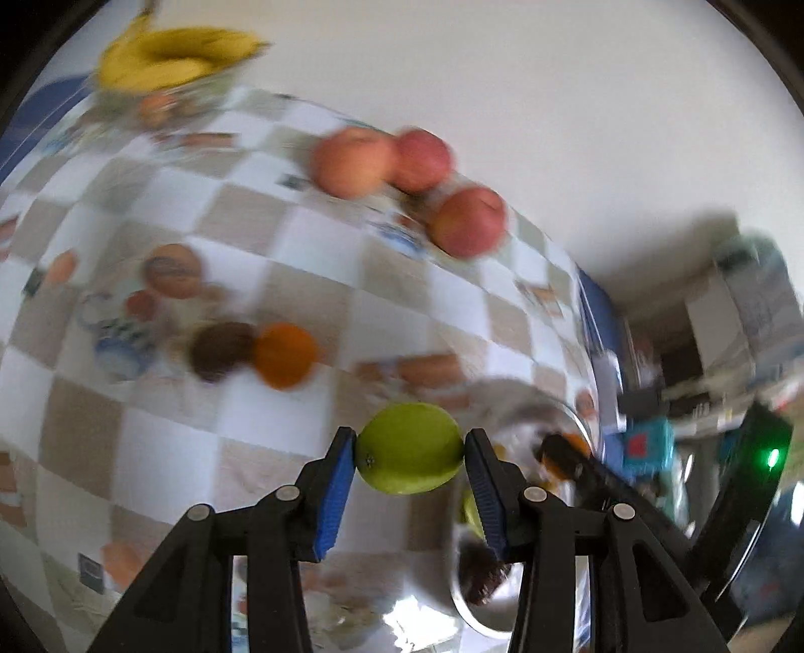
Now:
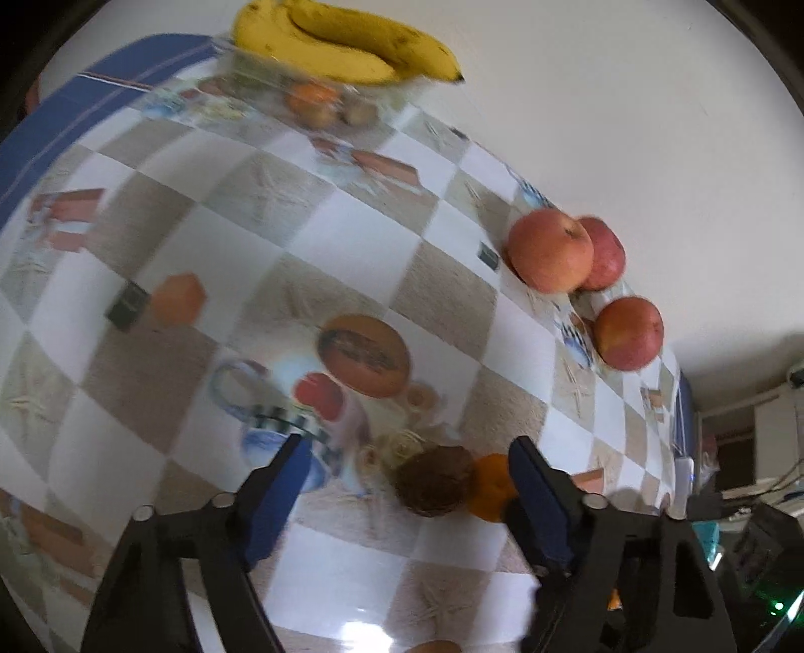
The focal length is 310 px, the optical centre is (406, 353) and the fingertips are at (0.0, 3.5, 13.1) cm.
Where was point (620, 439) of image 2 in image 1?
[481, 325]
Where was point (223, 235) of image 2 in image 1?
[88, 219]
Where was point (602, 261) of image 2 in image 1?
[415, 159]
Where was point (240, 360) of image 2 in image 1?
[94, 295]
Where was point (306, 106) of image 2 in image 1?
[148, 114]
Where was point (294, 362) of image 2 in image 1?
[126, 287]
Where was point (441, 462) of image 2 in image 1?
[213, 333]
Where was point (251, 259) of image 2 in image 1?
[104, 229]
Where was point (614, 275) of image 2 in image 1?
[440, 172]
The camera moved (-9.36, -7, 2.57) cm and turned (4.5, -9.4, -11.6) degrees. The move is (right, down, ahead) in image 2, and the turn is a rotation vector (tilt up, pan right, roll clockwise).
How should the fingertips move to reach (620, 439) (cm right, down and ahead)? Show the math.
In image 1: (481, 325)
Lens distortion: too large to triangulate
Depth by eye ≈ 24.1 cm
Right of the camera ≈ 20.9 cm
Down from the camera ≈ 8.4 cm
From the fingertips = (right, down, depth) − fingertips = (20.9, 8.4, 24.1) − (0.0, 3.5, 13.1) = (20.9, 4.9, 11.0) cm
Between the fingers? no
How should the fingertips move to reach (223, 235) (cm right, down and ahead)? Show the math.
In image 1: (88, 219)
Lens distortion: too large to triangulate
Depth by eye ≈ 13.8 cm
Right of the camera ≈ -10.0 cm
Down from the camera ≈ -6.4 cm
From the fingertips = (right, down, depth) − fingertips = (-10.0, -6.4, 13.8) − (0.0, 3.5, 13.1) = (-10.0, -9.9, 0.7) cm
Between the fingers? no
